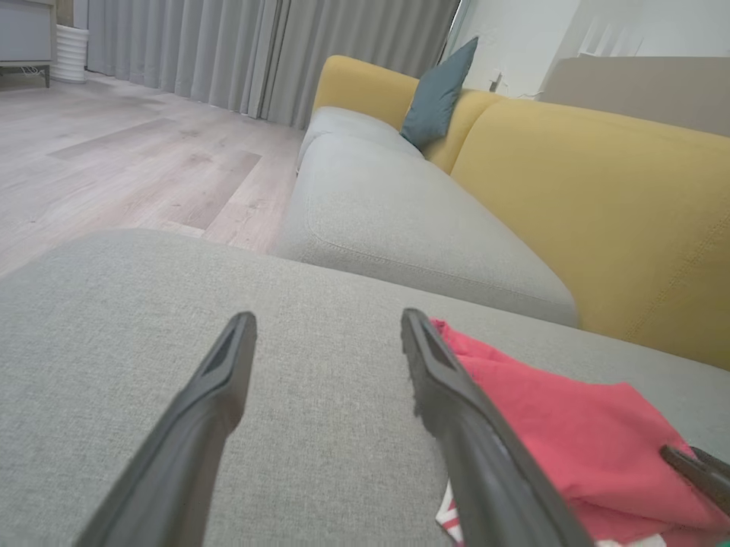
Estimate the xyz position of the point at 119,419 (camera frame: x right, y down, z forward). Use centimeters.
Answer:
(-13.8, 8.2, 19.0)

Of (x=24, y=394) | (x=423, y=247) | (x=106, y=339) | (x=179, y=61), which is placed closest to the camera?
(x=24, y=394)

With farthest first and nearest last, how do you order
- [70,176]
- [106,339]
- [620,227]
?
1. [70,176]
2. [620,227]
3. [106,339]

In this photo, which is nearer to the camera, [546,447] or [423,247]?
[546,447]

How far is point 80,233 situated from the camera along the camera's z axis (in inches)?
37.52

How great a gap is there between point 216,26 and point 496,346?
3728 mm

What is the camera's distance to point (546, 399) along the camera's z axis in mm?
248

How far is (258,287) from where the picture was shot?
1.152 feet

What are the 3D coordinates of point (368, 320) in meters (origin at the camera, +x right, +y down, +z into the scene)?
(0.003, 0.045, 0.356)

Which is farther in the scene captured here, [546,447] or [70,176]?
[70,176]

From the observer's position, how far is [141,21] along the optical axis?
3.00m

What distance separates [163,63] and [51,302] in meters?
3.79

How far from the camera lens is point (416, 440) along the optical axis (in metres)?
0.24

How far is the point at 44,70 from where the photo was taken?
2.23 meters

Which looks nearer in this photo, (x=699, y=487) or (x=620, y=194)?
(x=699, y=487)

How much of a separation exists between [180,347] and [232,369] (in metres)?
0.20

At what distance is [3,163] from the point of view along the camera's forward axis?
115.7 cm

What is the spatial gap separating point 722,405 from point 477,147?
47.37 inches

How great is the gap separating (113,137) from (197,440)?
7.180 feet

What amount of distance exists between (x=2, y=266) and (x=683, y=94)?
177.4 cm

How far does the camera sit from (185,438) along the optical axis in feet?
0.20

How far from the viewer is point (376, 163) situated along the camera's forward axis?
3.662 ft

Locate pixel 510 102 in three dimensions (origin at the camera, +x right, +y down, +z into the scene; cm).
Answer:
(52.1, -61.5, 141.2)
